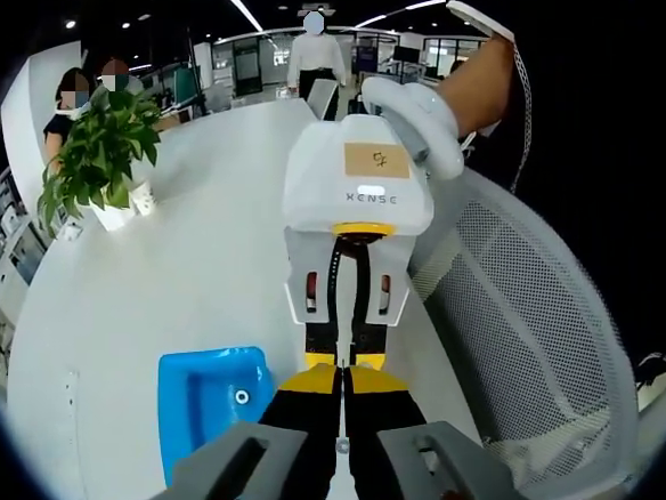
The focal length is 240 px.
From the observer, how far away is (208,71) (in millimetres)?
3731

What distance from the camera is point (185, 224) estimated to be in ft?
1.385

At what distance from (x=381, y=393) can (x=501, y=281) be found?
235 mm

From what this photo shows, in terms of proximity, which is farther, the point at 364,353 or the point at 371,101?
the point at 364,353

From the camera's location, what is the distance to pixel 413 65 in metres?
3.808

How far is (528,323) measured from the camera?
186 millimetres

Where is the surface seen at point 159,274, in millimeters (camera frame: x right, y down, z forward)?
(-295, 39, 329)

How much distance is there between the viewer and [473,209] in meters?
0.263

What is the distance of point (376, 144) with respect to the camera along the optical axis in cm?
8.9

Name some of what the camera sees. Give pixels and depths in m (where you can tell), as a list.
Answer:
- mesh chair (519, 327)
- container (205, 411): 0.191 m

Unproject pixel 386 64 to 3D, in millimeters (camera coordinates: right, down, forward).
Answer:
(1093, -4014, 3971)

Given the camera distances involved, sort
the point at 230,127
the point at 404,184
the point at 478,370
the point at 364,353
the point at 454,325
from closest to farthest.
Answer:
the point at 404,184
the point at 364,353
the point at 478,370
the point at 454,325
the point at 230,127

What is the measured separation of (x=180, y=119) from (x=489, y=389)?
3.150 meters

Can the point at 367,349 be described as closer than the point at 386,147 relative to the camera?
No

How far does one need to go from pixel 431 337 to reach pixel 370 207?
23.3 cm

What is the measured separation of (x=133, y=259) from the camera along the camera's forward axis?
354 millimetres

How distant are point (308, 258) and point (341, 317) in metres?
0.153

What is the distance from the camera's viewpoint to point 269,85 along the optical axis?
14.463ft
